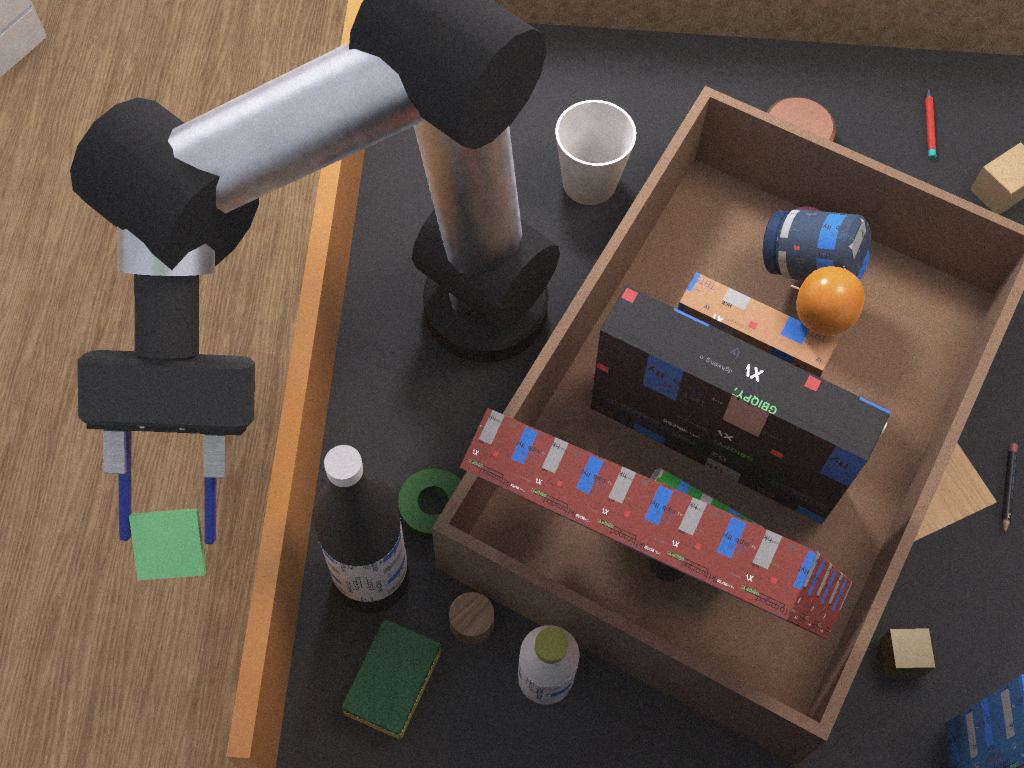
Seen from the camera, the tile at (167,544) lies at a depth of 3.7 ft.
The straight-line distance between the jar at (815,243) and the spot at pixel (577,571) is 1.4 ft.
From the viewpoint of this photo, the box at (660,522) is 3.4 ft away.
The jar at (815,243) sits 4.5 ft from the camera.
